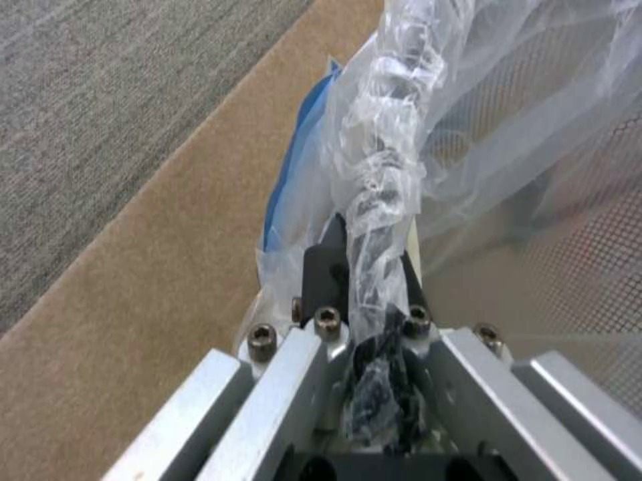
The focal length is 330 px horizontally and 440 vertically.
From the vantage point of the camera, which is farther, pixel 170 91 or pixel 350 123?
pixel 170 91

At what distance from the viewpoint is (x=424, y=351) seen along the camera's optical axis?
0.10m

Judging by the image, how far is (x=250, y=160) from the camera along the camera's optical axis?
0.47 meters

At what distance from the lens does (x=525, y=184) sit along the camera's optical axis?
21.5 cm

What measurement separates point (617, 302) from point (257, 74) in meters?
0.48

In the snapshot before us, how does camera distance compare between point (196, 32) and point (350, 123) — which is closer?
point (350, 123)

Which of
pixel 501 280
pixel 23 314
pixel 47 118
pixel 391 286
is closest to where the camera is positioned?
pixel 391 286

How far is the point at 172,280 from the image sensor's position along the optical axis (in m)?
0.39

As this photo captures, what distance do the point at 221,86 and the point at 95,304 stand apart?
11.38 inches

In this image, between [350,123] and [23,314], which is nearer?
[350,123]

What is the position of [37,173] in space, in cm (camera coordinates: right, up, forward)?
(-35.3, 6.6, 39.9)

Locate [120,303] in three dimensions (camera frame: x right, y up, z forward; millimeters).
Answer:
(-232, -52, 371)

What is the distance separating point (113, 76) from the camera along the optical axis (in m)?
0.46

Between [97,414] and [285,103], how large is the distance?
15.38 inches

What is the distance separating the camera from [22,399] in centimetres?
32.2

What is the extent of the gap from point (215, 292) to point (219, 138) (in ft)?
0.56

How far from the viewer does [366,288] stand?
0.338 feet

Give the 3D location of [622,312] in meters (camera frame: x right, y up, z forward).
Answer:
(0.174, -0.030, 0.186)

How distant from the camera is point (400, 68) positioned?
0.12 m

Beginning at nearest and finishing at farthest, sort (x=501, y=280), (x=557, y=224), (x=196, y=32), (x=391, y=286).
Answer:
1. (x=391, y=286)
2. (x=557, y=224)
3. (x=501, y=280)
4. (x=196, y=32)

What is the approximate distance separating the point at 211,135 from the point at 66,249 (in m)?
0.21

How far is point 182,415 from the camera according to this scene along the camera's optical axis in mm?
69

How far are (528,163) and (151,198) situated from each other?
16.16 inches
